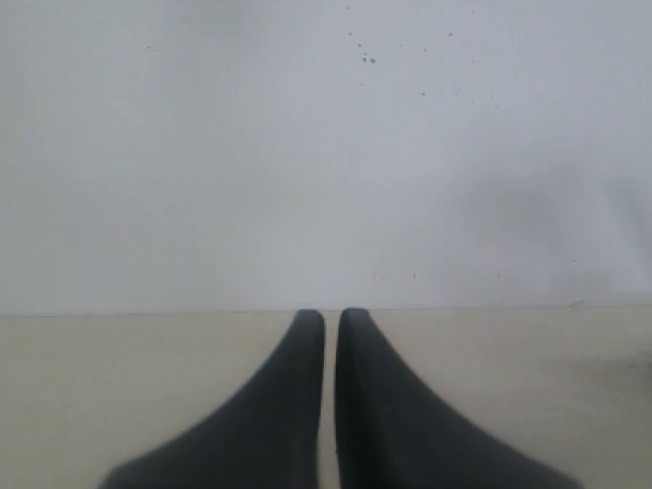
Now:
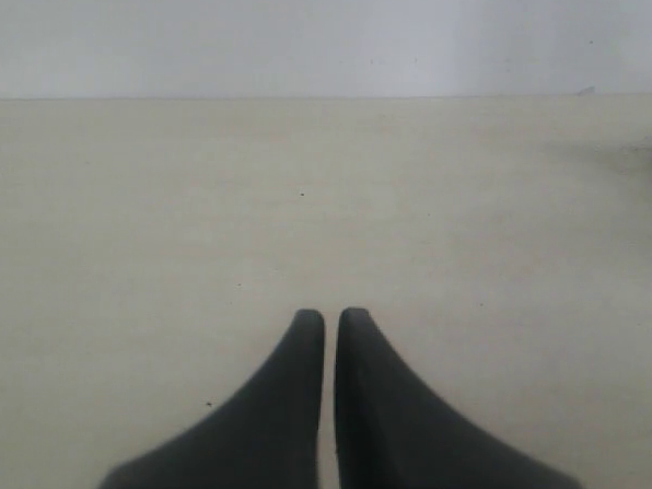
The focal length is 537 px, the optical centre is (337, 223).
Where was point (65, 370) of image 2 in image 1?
out of view
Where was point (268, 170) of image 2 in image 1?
hidden
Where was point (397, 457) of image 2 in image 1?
on the gripper
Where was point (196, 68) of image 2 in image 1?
[216, 282]
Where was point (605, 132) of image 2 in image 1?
[601, 347]
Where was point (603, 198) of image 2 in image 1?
[606, 419]
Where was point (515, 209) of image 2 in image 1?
[521, 431]
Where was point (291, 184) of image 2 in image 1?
hidden
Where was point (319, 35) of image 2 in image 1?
[329, 254]
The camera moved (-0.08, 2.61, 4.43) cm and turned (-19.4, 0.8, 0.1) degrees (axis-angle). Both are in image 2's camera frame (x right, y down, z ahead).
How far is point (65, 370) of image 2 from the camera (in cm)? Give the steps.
Match in image 1: out of view, so can't triangulate
Estimated depth ~ 33.2 cm
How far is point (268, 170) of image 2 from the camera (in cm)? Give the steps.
Match in image 1: hidden, so can't triangulate
Estimated depth ~ 54.1 cm
